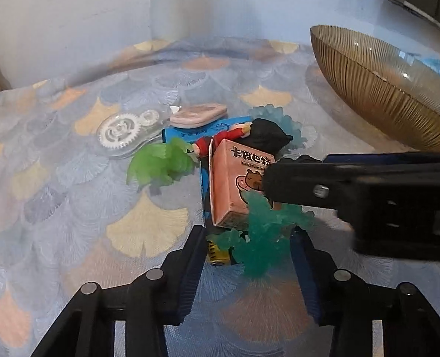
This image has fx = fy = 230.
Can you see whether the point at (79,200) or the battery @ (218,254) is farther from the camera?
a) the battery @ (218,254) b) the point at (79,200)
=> b
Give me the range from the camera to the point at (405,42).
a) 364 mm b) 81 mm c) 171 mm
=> a
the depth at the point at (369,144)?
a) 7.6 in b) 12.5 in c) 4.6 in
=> a
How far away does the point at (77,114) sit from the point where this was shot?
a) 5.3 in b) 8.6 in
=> b
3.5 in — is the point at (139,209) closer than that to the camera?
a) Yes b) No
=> b
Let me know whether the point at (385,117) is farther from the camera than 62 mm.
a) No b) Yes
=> b
